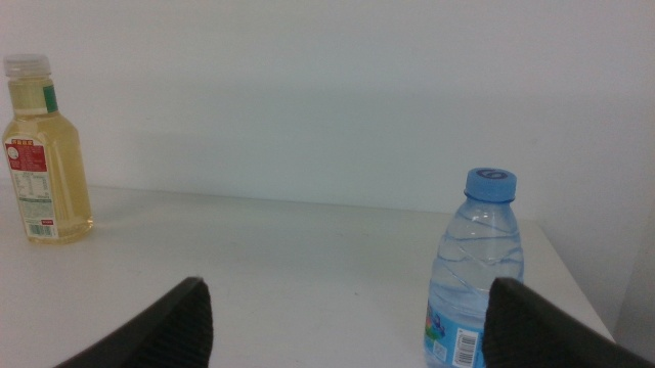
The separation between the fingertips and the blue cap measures 21.3 centimeters.
